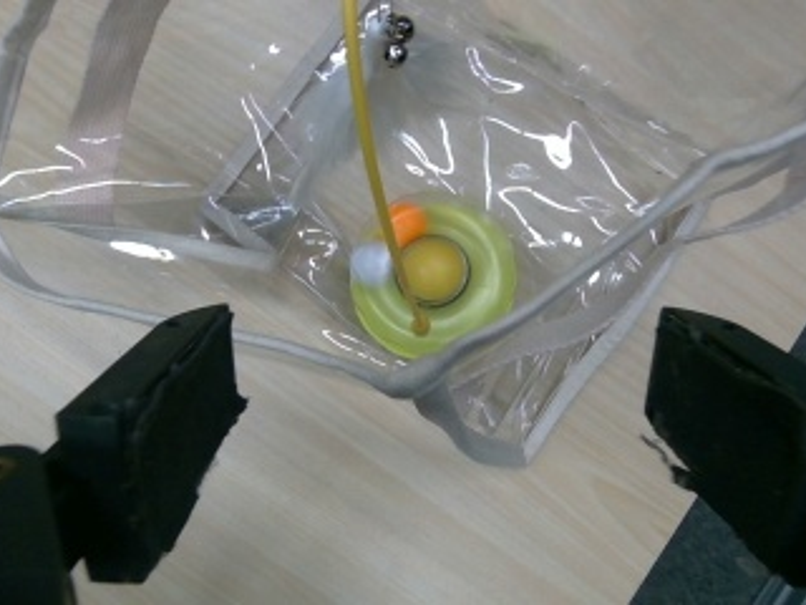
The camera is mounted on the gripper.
**distance from the yellow ball at column 434, row 268 to the orange ball at column 406, row 223 (millimetres)?**
Roughly 30mm.

**For my lab report, what is the width of the yellow ball at column 434, row 268 (millimetres)?**
Roughly 36mm.

**Distance of the orange ball at column 406, row 223 from the lens (millimetres)?**
Roughly 306mm.

